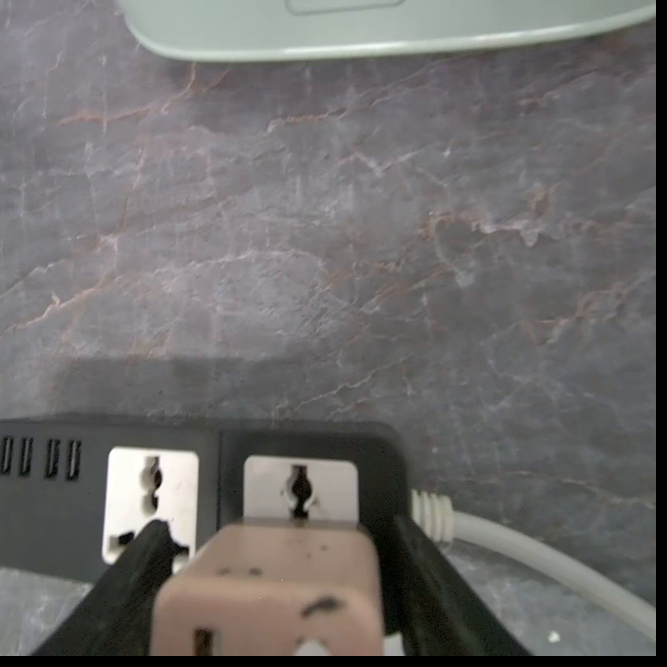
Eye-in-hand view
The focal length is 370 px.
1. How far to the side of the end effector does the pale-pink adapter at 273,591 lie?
Left: 0.002 m
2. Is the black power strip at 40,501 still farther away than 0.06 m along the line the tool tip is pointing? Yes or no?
No
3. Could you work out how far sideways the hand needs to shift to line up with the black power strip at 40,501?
Left: 0.086 m
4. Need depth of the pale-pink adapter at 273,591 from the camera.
0.066 m
